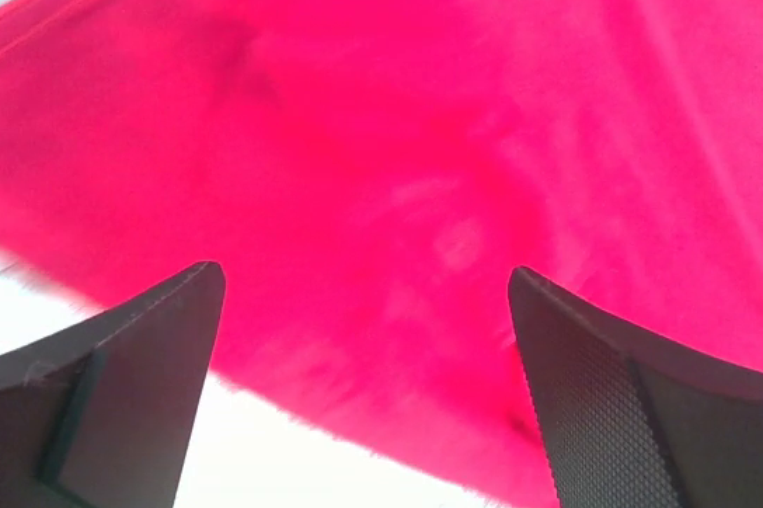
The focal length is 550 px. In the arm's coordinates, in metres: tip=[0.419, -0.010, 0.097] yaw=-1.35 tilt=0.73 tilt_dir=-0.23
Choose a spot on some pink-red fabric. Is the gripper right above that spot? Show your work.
Pink-red fabric: at (372, 90)
Going straight down, the gripper lands at: (291, 212)
Offset right in the picture ≈ 0.033 m
Offset up in the picture ≈ 0.048 m
Picture right, in the arm's axes = (cos(yaw), sin(yaw)) = (cos(-1.35), sin(-1.35)) = (0.219, -0.976)
Picture up, in the arm's axes = (-sin(yaw), cos(yaw)) = (0.976, 0.219)
Move = offset right × picture right + offset up × picture up = 0.033 × (0.219, -0.976) + 0.048 × (0.976, 0.219) = (0.054, -0.022) m
Target = tip + move = (0.419, -0.010) + (0.054, -0.022) = (0.473, -0.032) m
Length of the move = √(0.054² + (-0.022)²) = 0.058 m
Lined up (within 0.02 m)? 0.058 ≥ 0.02, so no
